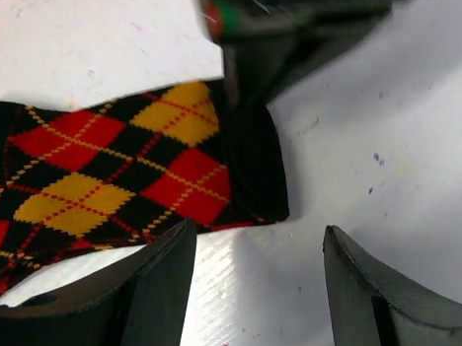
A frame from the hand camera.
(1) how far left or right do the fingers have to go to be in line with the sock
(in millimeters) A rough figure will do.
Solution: Left by 103mm.
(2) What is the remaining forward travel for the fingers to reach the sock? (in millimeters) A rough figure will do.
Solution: Around 42mm.
